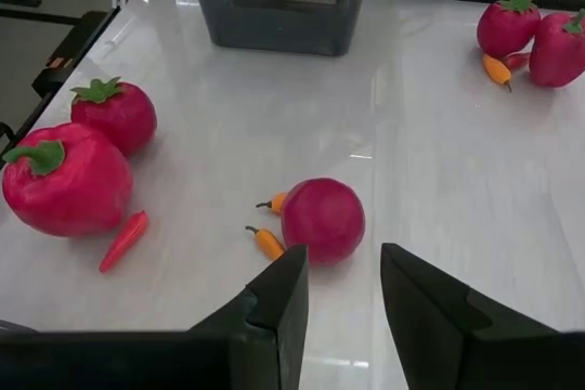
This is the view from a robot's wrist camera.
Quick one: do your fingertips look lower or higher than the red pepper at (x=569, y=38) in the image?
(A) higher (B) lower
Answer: B
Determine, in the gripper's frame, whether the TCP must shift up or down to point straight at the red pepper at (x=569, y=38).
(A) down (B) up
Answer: B
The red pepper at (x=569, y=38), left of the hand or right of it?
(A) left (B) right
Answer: B
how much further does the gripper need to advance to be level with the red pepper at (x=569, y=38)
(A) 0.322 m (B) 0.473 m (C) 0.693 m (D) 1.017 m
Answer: A
